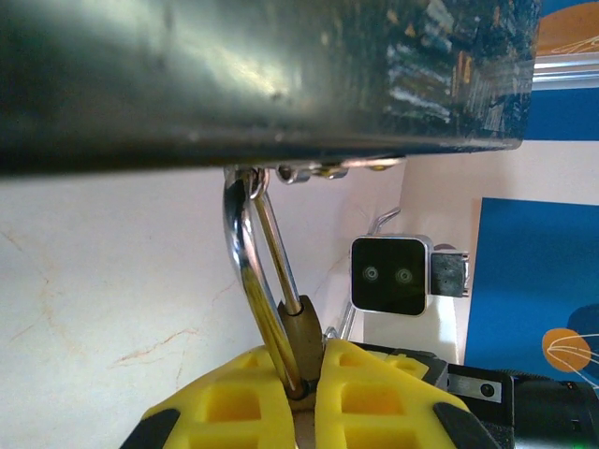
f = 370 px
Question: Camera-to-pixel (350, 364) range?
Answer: 7.7cm

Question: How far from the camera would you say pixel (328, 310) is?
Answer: 34.4cm

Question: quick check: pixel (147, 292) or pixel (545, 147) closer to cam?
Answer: Pixel (147, 292)

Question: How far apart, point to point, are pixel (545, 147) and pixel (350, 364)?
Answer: 70.3cm

